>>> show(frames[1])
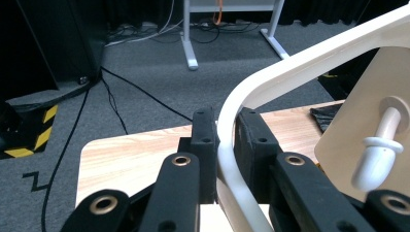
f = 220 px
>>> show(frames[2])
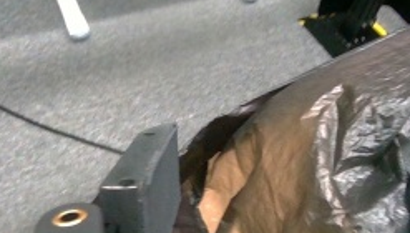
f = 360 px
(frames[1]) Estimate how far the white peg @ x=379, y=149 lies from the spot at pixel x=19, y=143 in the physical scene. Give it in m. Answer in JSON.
{"result_m": 1.37}
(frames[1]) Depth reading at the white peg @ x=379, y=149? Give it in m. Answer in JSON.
{"result_m": 0.19}
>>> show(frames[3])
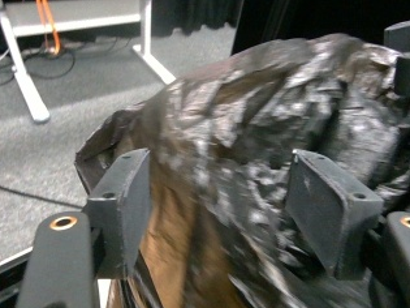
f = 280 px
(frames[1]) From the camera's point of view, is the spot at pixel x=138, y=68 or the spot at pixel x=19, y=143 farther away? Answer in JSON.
{"result": "spot at pixel x=138, y=68"}
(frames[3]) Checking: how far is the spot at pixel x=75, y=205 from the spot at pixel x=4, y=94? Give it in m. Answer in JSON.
{"result_m": 0.80}
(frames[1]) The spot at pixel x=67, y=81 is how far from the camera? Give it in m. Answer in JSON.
{"result_m": 1.36}
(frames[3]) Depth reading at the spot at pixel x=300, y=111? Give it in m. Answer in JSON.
{"result_m": 0.14}
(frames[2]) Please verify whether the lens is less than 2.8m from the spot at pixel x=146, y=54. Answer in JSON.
{"result": true}
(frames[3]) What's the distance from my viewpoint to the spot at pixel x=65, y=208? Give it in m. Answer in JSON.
{"result_m": 1.05}
